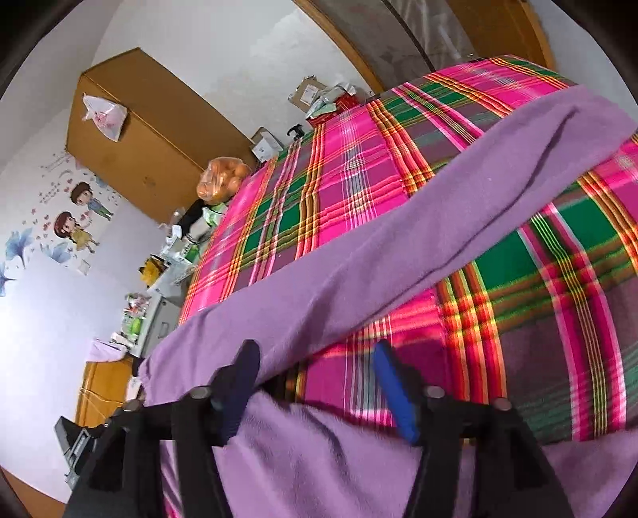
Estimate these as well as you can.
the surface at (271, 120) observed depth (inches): 57.0
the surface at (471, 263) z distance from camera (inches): 5.2
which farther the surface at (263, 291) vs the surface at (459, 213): surface at (263, 291)
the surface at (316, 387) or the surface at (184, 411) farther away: surface at (316, 387)
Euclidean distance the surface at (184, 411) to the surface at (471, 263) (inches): 6.5
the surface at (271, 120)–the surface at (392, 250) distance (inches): 69.0
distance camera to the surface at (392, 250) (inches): 5.9
